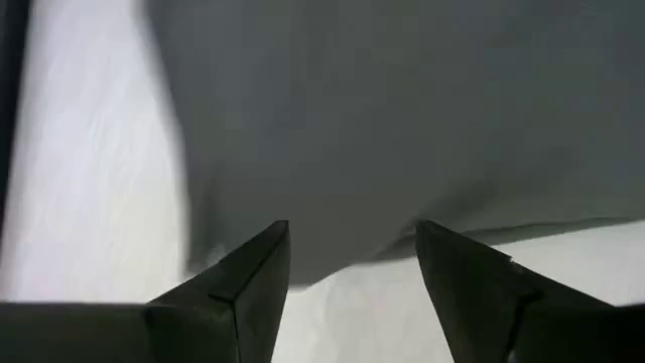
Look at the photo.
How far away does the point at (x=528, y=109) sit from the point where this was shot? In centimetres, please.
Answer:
Around 24 cm.
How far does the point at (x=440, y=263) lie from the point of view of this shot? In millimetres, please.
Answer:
Around 90 mm.
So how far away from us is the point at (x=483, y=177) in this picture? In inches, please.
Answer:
Around 10 in.
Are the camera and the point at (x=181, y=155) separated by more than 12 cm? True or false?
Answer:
True.
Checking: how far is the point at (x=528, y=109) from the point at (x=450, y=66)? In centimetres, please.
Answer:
Around 6 cm.
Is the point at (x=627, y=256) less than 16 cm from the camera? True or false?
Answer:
False.
